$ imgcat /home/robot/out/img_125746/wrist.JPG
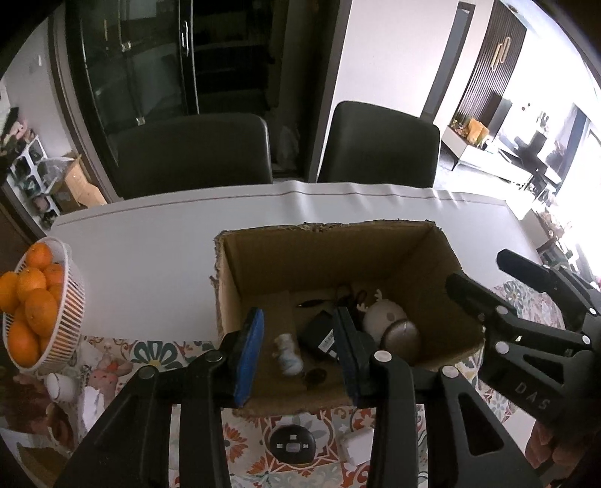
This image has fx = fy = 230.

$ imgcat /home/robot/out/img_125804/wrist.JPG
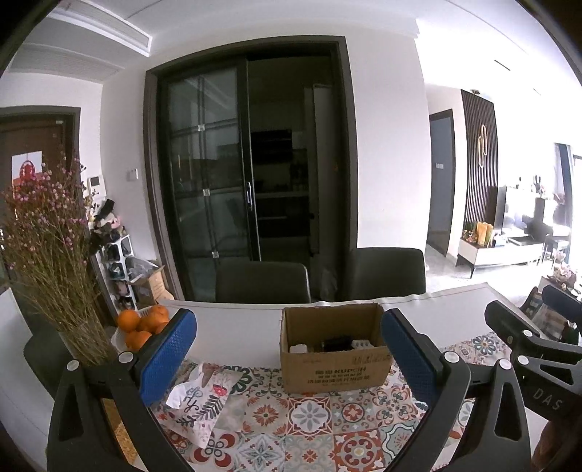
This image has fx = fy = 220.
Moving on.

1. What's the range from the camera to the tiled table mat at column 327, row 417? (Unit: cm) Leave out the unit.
36.3
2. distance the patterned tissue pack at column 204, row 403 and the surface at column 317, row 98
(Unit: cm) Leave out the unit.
186.0
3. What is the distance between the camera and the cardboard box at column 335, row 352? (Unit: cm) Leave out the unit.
36.8
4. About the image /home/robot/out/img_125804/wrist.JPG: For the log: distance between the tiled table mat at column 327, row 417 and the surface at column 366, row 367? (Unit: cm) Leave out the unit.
13.8
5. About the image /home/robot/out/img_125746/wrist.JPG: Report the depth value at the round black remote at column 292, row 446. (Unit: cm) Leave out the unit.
19.8
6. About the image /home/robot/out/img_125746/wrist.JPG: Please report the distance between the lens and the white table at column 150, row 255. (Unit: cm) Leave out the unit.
33.6
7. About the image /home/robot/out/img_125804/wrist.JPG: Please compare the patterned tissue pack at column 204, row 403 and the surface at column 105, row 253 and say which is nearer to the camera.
patterned tissue pack at column 204, row 403
